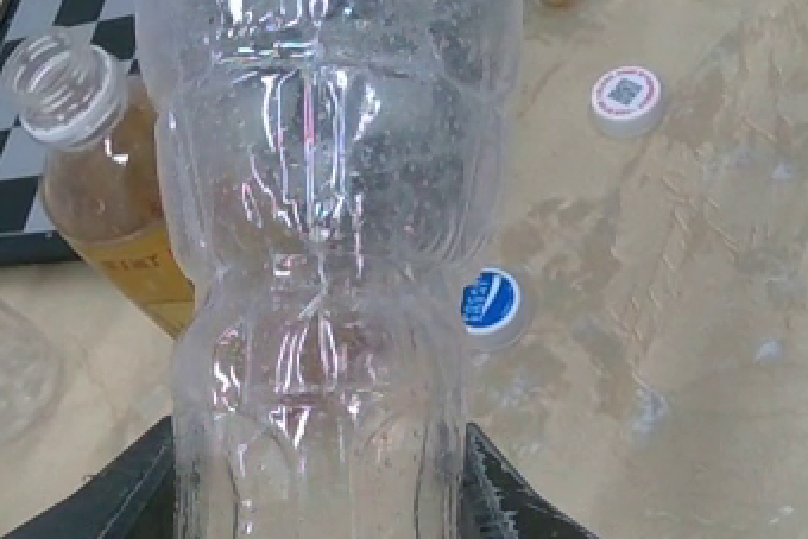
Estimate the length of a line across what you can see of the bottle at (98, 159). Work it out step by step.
Physical size ~ 9.4 cm
Endpoints: (56, 28), (150, 317)
Size in pixels = sqrt((150 - 56)**2 + (317 - 28)**2) = 304 px
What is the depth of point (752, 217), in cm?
35.1
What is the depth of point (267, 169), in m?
0.11
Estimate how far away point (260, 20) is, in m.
0.11
